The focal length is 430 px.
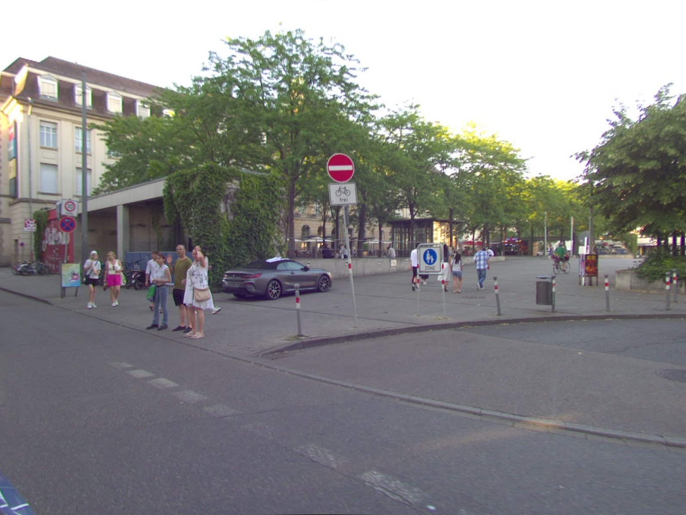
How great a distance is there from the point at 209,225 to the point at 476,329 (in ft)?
38.1

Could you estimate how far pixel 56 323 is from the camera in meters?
10.2

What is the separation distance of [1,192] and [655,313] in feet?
194

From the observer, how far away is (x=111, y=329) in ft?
30.9

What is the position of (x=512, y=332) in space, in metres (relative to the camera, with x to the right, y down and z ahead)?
(3.49, 1.50, 8.98)

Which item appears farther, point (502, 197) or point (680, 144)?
point (502, 197)

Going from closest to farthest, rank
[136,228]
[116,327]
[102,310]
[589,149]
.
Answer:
[116,327], [102,310], [589,149], [136,228]

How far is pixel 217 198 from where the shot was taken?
671 inches

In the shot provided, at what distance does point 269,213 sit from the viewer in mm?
19134

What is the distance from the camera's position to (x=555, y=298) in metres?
11.1

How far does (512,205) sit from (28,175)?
165ft

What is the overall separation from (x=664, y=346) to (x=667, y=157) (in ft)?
33.7

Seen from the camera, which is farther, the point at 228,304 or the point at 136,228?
the point at 136,228

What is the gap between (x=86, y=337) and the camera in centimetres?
833

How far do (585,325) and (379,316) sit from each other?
4.50 meters

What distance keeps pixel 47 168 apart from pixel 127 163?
72.3 feet

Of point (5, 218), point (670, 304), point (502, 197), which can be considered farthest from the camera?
point (5, 218)

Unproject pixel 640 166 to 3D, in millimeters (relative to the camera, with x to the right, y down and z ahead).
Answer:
(9889, -2936, 14688)

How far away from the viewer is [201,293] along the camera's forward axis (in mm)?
8239

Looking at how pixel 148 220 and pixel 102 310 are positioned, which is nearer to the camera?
pixel 102 310

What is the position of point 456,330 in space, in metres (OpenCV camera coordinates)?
(2.44, 1.52, 9.35)

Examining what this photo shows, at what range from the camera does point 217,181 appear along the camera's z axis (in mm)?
16945

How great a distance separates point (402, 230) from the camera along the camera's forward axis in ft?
177
